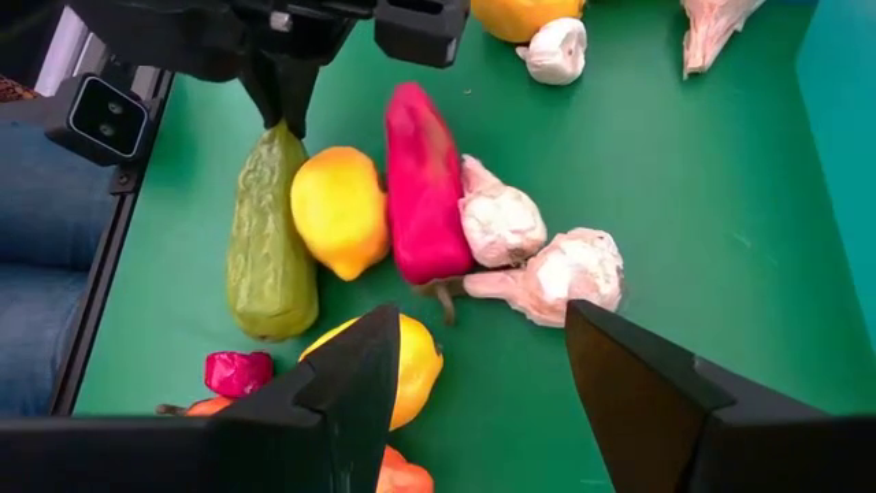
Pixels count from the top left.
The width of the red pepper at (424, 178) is 3.5 cm.
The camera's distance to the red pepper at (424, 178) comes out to 20.7 cm.
